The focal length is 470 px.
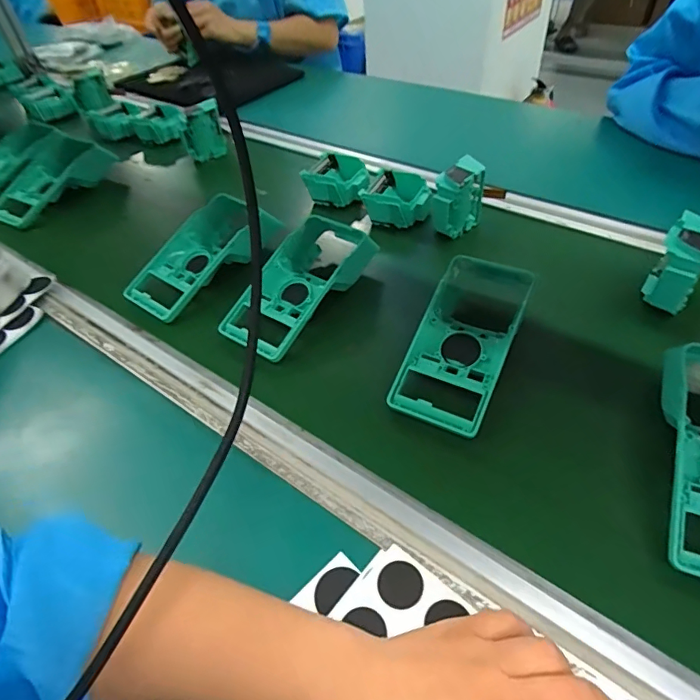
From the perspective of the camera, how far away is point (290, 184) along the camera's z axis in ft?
2.65

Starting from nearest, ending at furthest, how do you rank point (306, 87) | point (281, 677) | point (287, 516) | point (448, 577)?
point (281, 677), point (448, 577), point (287, 516), point (306, 87)

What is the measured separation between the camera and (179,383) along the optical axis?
0.45 metres

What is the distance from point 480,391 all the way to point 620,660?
198 mm

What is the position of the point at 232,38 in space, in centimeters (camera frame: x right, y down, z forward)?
(-26.1, -69.3, 105.5)

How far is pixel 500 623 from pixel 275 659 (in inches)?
4.93

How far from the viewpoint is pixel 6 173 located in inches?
29.45

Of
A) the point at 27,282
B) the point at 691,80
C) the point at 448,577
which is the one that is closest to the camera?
the point at 448,577

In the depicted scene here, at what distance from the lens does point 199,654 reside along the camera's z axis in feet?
0.78

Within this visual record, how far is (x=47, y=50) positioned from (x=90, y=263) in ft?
2.93

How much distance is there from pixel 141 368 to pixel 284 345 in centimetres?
14.4

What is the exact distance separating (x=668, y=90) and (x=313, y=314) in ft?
2.07

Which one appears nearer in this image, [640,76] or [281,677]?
[281,677]

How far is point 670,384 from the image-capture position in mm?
382

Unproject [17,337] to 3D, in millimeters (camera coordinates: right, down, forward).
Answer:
(-351, -13, 501)

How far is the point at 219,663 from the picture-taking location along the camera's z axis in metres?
0.23

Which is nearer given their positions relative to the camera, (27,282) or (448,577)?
(448,577)

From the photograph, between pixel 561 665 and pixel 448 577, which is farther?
pixel 448 577

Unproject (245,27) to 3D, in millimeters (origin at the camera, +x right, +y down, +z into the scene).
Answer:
(-223, -692, 1017)

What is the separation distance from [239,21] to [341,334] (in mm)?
907

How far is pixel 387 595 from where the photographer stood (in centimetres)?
30.7

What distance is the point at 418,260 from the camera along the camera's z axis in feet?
1.85

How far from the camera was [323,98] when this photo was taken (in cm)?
96.7
